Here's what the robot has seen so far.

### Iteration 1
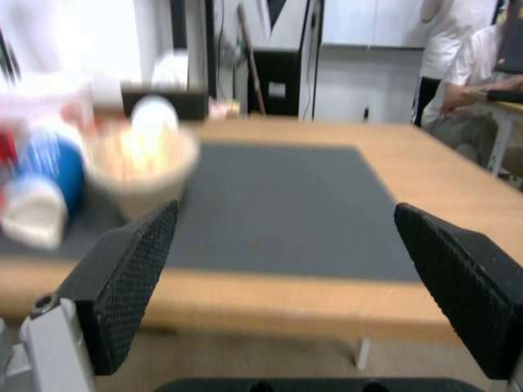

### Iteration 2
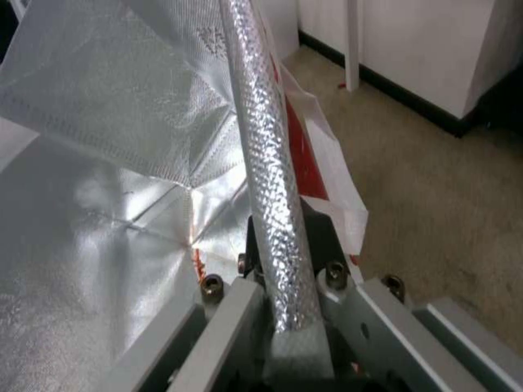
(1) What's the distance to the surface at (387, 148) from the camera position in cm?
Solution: 92.4 cm
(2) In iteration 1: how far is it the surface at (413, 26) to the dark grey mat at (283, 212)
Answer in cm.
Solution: 251.8 cm
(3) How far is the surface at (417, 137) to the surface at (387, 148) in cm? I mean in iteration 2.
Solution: 10.7 cm
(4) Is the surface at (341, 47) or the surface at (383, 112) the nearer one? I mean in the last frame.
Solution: The surface at (383, 112)
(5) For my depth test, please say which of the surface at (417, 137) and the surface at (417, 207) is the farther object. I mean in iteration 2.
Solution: The surface at (417, 137)
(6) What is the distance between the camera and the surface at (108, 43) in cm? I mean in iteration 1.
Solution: 74.3 cm
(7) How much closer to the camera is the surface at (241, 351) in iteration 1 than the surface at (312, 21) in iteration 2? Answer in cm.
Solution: 24.2 cm
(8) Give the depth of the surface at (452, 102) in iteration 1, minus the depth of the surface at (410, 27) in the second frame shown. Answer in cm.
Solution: 63.7 cm
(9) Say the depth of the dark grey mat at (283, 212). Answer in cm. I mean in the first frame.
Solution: 36.7 cm
